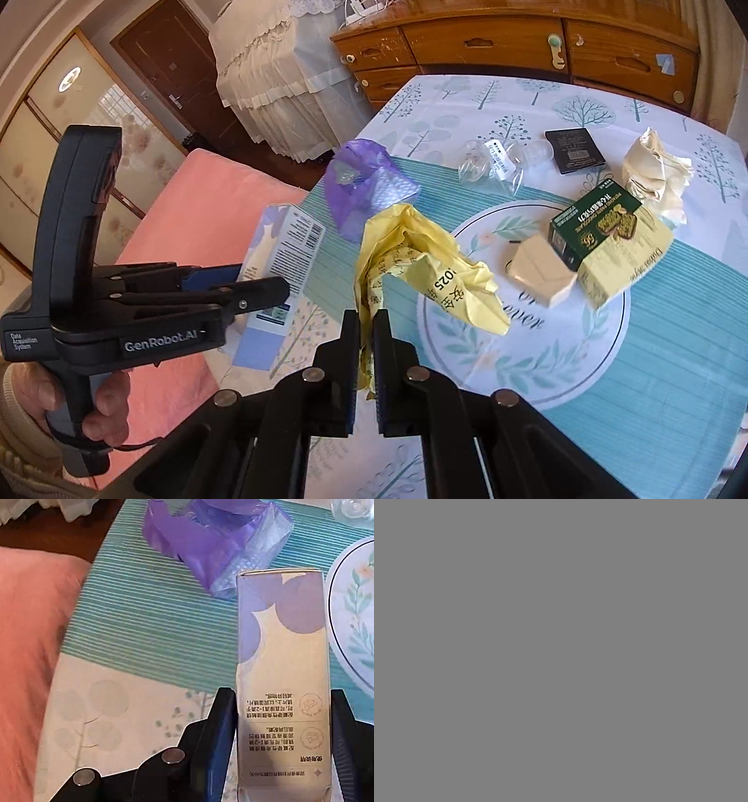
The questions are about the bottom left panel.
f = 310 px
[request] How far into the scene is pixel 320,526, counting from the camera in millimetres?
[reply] 296
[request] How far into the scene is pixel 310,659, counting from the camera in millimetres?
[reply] 112
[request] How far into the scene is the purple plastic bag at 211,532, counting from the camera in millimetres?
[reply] 244
